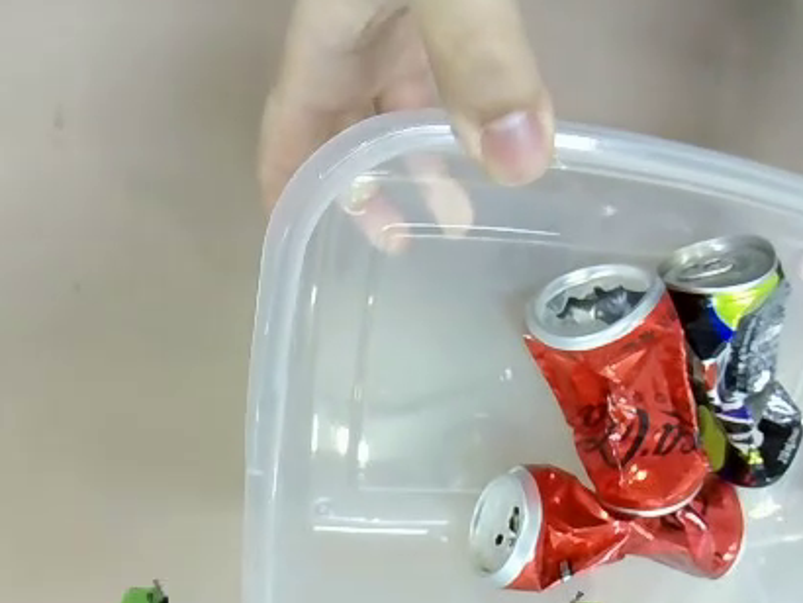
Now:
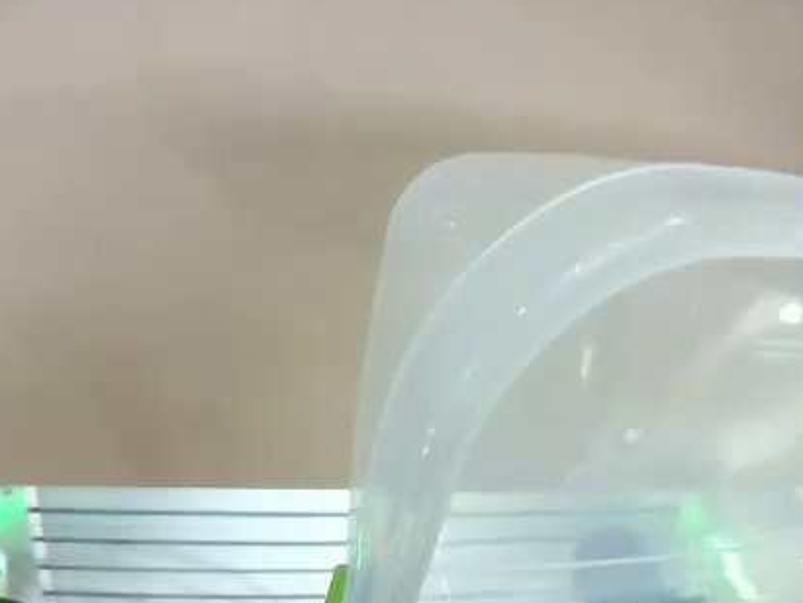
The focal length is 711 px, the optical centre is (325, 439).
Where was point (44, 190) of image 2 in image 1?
[160, 560]
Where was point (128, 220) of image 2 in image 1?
[227, 579]
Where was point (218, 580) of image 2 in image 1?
out of view
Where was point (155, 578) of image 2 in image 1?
out of view
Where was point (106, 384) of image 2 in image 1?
out of view
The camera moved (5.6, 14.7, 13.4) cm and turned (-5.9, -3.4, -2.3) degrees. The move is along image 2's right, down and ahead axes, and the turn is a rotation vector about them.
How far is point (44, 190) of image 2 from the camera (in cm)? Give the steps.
Match in image 1: (160, 560)
Lens distortion: too large to triangulate
Depth by eye ≈ 31.1 cm
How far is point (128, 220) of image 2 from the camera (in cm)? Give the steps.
Match in image 1: (227, 579)
Lens distortion: too large to triangulate
Depth by eye ≈ 32.3 cm
